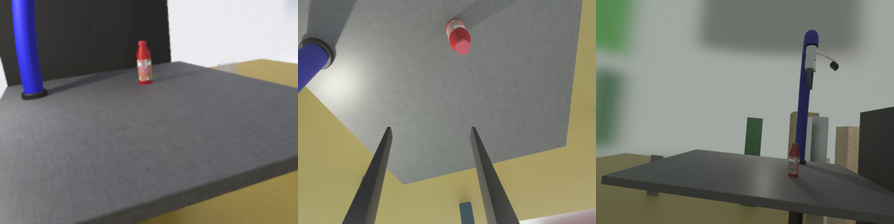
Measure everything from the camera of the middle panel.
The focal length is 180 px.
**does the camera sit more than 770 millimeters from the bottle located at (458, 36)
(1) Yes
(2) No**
2

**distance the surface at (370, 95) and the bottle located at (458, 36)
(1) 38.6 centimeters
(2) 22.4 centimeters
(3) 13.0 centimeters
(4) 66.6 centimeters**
1

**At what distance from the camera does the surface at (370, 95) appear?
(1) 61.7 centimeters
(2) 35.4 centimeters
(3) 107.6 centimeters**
1

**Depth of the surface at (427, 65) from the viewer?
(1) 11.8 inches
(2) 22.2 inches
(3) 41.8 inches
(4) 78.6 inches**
2

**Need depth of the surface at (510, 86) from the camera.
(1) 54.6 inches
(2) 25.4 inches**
2

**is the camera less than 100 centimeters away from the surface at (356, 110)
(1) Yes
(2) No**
1

